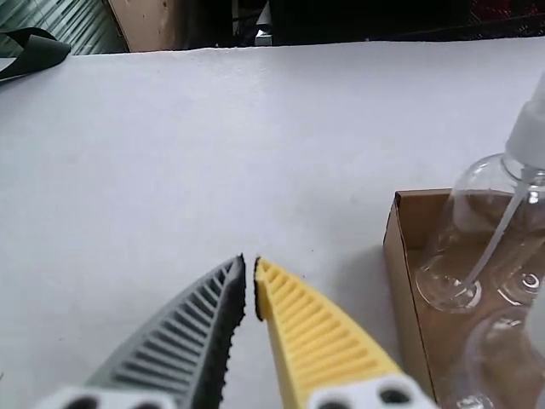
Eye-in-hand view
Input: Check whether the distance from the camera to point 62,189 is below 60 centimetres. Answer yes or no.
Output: yes
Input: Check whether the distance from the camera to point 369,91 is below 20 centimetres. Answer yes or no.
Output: no
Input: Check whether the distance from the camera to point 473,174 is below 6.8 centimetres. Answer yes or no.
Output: no
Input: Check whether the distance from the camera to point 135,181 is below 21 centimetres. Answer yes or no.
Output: no
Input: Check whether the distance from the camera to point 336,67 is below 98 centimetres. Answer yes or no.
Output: yes
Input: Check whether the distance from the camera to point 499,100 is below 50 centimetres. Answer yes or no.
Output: yes
